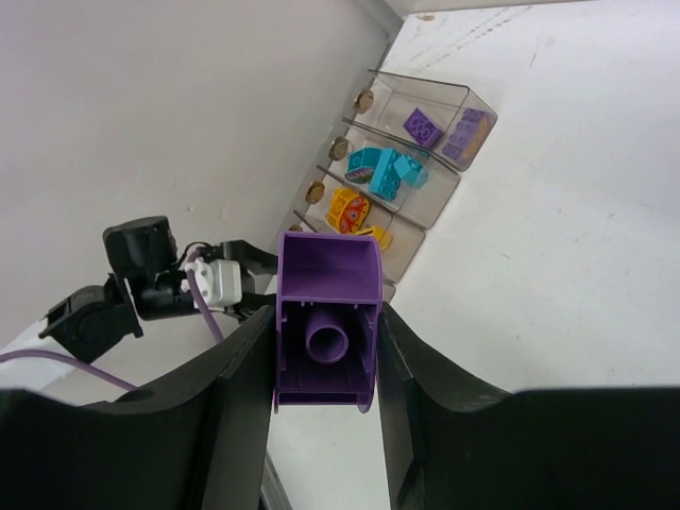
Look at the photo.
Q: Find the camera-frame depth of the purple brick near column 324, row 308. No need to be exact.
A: ~14 cm
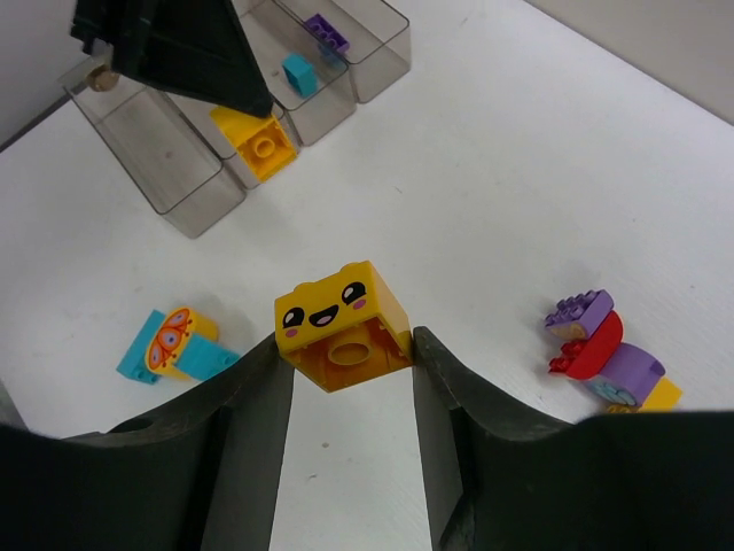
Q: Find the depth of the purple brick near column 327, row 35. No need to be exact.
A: ~51 cm
